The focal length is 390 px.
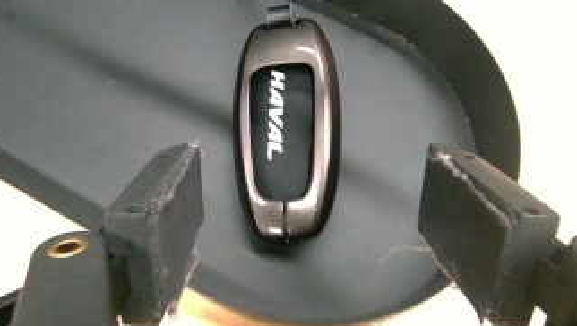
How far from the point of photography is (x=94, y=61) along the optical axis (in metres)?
0.177

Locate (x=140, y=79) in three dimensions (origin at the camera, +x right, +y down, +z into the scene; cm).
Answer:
(-6.7, -3.8, 17.5)

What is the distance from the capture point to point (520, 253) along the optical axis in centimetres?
7.0

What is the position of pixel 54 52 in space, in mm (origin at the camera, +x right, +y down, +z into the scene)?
(-109, -52, 178)

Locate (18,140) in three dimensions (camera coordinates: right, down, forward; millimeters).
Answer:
(-113, -9, 159)

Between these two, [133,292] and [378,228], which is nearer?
[133,292]

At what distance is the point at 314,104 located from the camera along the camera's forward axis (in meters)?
0.146

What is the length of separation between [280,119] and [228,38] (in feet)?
0.212

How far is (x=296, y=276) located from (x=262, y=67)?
0.081 m

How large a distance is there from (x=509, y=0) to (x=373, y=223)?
6.24 inches

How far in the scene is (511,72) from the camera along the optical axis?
0.642ft

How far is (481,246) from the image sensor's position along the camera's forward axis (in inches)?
3.06

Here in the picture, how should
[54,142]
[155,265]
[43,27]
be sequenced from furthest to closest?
1. [43,27]
2. [54,142]
3. [155,265]

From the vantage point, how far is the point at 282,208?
0.454 ft

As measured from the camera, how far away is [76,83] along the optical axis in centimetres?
17.2

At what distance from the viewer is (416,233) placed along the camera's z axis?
0.508 feet

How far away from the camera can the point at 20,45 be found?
0.178 meters

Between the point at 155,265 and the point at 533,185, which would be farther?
the point at 533,185

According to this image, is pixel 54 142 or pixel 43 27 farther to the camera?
pixel 43 27

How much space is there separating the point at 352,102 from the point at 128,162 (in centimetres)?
10.0

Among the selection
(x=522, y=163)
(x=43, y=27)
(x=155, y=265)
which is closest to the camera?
(x=155, y=265)

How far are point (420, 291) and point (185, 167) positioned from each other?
10.2 centimetres

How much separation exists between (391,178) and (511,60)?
0.324 feet
